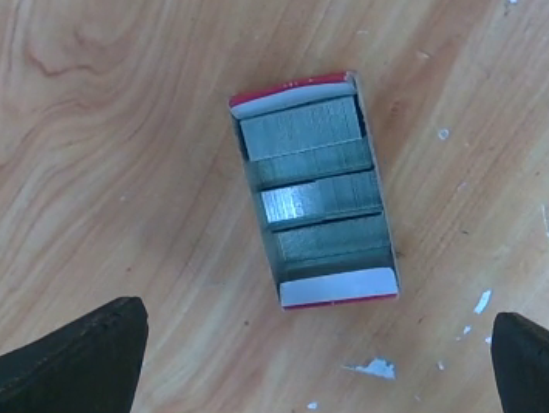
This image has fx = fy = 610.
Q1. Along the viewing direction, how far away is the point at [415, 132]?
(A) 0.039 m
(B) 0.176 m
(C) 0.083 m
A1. (B) 0.176 m

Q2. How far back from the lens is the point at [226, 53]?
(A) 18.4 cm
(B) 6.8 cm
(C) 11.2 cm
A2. (A) 18.4 cm

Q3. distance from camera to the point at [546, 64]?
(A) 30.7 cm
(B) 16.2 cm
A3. (B) 16.2 cm

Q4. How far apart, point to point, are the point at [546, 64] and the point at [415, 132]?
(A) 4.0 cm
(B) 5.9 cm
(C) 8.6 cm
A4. (A) 4.0 cm

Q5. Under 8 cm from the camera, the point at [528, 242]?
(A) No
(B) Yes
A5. (A) No

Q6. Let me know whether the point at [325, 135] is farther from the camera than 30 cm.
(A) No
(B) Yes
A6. (A) No

